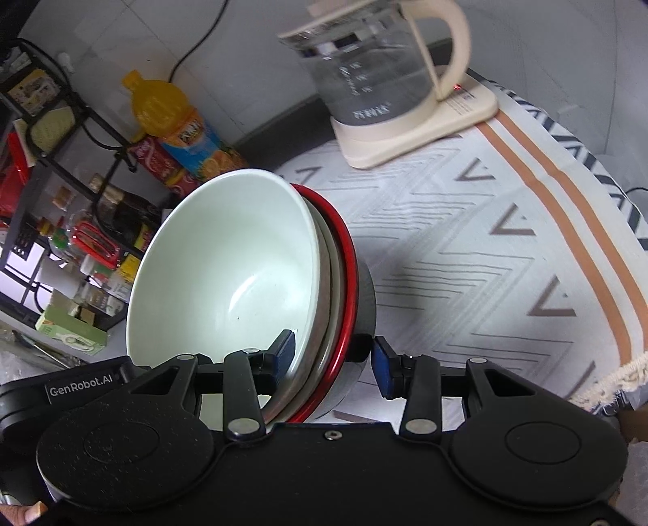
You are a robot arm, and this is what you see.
Question: Range to the shiny red-rimmed bowl at x=350, y=274, in centimeters? Return JSON.
Answer: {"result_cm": 12.5}

Question: Let me know the depth of the orange juice bottle at x=178, y=121. I need it in centimeters. Return JSON.
Answer: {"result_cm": 35.7}

Question: What's the z-distance of the surface at x=446, y=217 from the camera, in centimeters? Return JSON.
Answer: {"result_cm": 28.1}

Question: Is the surface at x=304, y=382 nearer the camera than the surface at x=520, y=83 is? Return JSON.
Answer: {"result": true}

